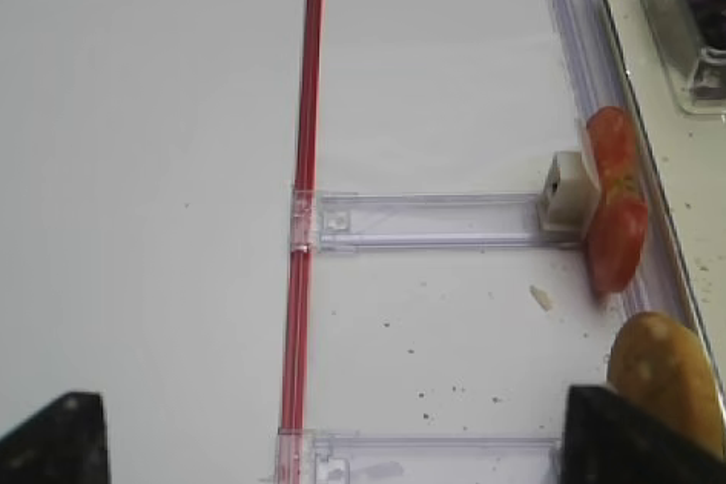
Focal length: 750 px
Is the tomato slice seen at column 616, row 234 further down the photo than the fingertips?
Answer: No.
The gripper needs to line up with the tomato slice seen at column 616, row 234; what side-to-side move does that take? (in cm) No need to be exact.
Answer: 13 centimeters to the right, approximately.
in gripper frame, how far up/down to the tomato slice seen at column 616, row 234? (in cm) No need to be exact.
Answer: Shift 4 centimeters down.
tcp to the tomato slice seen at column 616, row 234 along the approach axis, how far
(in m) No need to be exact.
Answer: Looks like 0.22 meters.
